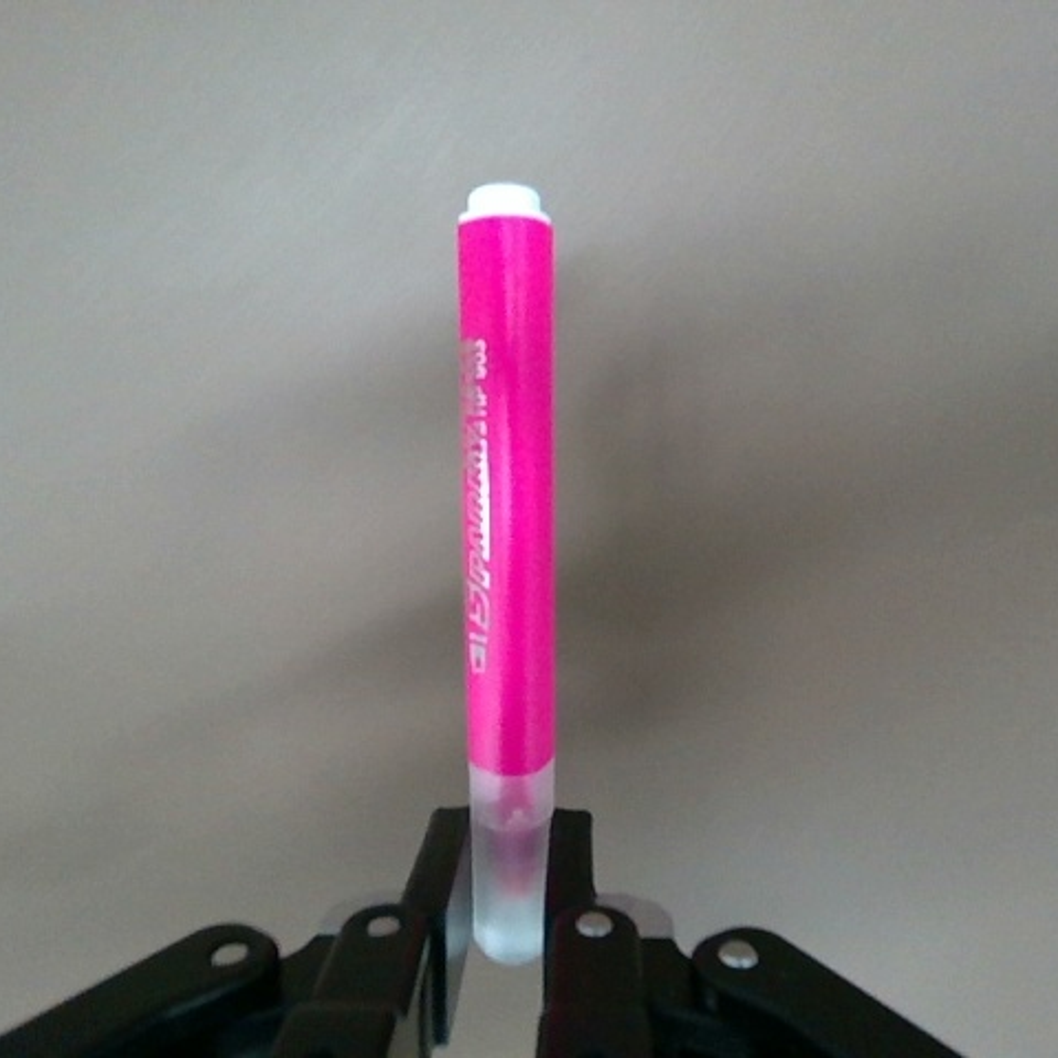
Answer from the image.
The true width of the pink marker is 14 mm.
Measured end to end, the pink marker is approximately 133 mm.
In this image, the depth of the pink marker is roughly 131 mm.
